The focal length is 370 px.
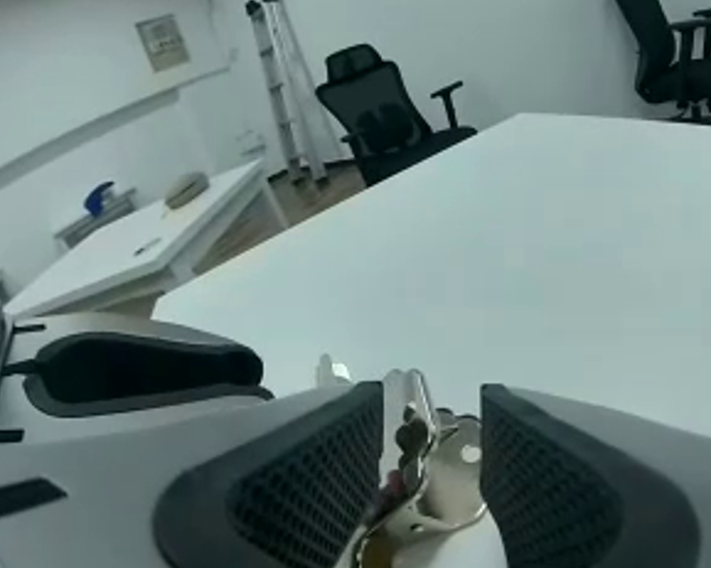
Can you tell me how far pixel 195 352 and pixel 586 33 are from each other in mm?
2434

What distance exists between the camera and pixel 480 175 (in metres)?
0.414

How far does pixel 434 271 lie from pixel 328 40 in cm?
308.8

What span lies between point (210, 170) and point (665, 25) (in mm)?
3968

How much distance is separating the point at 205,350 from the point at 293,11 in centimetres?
345.0

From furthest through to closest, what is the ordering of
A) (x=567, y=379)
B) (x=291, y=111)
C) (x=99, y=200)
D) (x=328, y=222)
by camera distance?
(x=291, y=111) → (x=99, y=200) → (x=328, y=222) → (x=567, y=379)

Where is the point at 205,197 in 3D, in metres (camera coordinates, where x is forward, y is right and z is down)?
(0.901, -0.377, -0.200)

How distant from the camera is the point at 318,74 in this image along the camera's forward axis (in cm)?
296.7

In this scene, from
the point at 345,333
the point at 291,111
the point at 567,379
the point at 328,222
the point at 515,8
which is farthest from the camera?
the point at 291,111

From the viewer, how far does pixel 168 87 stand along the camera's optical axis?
10.413ft

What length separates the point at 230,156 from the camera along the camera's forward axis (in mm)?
3790

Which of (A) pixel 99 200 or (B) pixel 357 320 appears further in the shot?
(A) pixel 99 200

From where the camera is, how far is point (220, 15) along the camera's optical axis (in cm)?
321.9

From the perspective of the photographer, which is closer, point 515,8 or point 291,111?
point 515,8

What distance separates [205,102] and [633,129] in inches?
157.98

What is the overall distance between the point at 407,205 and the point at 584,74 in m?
2.157

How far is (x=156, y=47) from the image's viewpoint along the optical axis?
117.77 inches

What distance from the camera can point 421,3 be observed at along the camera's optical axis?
2.026 meters

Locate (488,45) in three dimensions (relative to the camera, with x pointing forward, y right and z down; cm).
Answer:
(196.1, 82.5, -152.5)

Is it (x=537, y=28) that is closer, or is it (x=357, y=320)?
(x=357, y=320)

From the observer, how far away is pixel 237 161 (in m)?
3.846

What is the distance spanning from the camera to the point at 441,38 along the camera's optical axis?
6.947ft

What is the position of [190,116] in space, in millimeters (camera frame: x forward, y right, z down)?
(3413, -1703, -1582)
